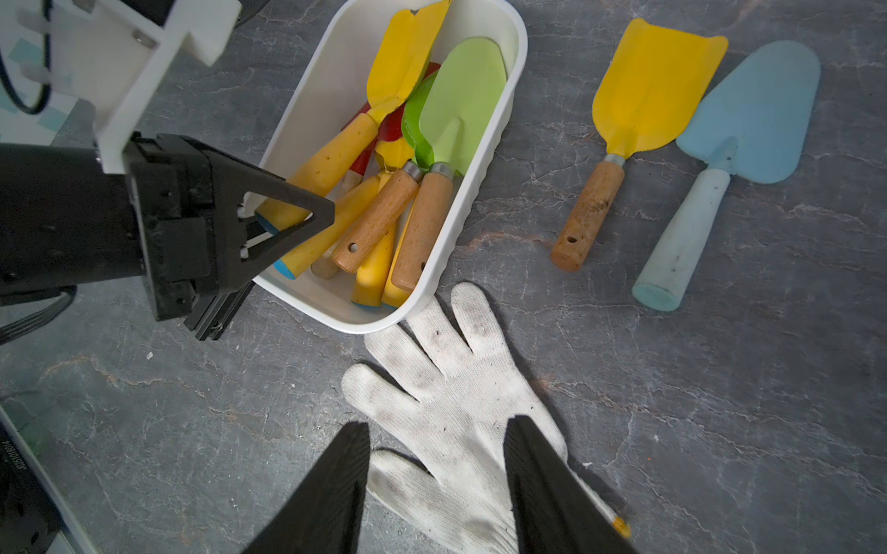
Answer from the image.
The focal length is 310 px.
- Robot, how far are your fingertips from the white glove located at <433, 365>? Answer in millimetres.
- ~151mm
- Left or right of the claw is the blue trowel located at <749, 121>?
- Right
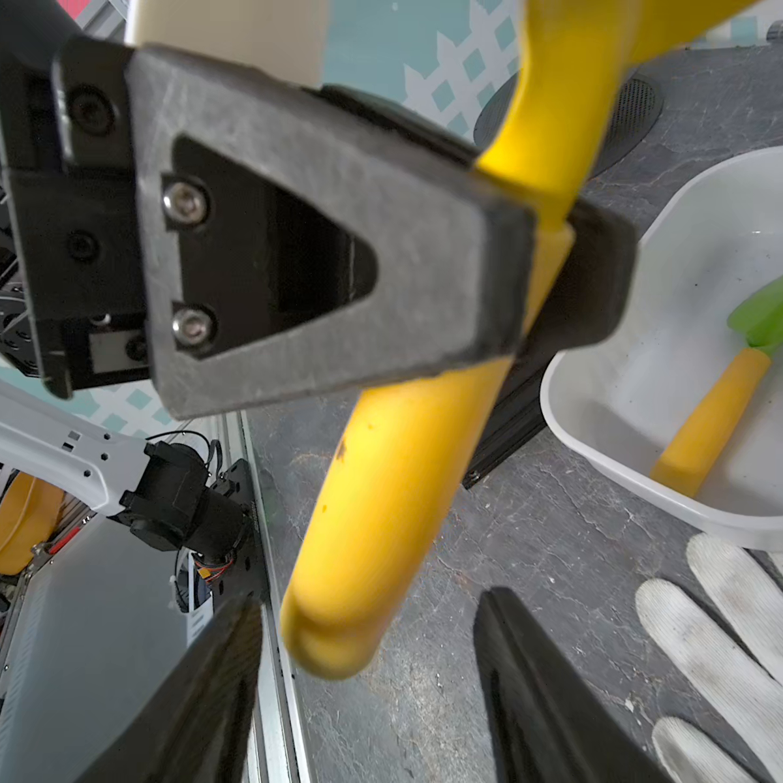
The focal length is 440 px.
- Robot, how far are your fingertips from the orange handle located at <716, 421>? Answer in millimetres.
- ~278mm
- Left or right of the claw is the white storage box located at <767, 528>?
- Right
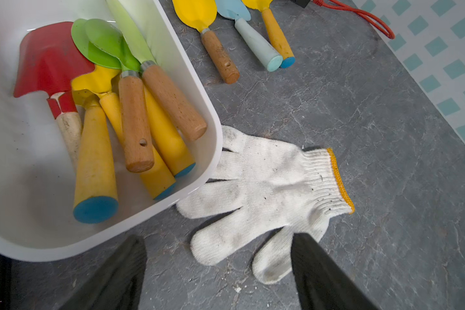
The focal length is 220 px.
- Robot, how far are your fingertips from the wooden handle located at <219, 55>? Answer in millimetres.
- ~232mm
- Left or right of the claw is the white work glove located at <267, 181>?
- Right
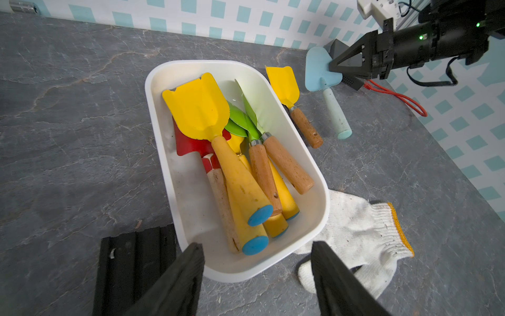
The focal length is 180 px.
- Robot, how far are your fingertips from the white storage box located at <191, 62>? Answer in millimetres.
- ~227mm
